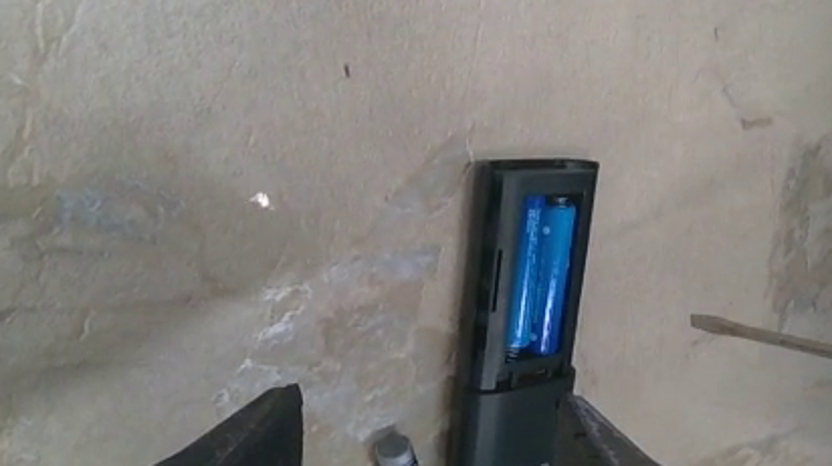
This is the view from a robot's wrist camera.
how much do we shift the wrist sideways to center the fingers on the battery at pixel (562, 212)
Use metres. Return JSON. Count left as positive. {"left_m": -0.033}
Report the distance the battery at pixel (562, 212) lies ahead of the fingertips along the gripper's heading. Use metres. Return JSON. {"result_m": 0.072}
